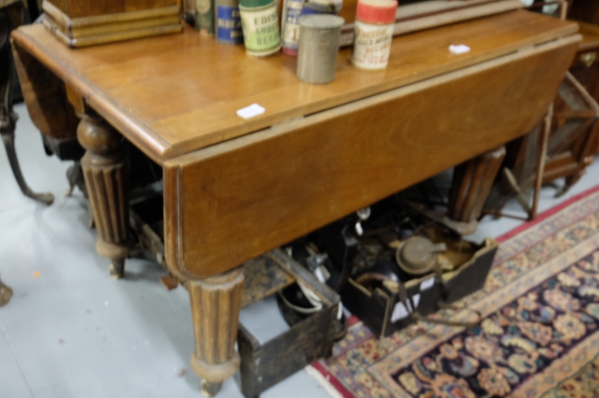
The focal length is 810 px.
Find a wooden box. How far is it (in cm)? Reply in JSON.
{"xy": [418, 293], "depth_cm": 196.7}
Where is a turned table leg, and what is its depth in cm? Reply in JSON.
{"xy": [106, 186], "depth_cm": 188.4}
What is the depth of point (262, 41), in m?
1.66
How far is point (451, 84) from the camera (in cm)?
172.1
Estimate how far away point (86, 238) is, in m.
2.24
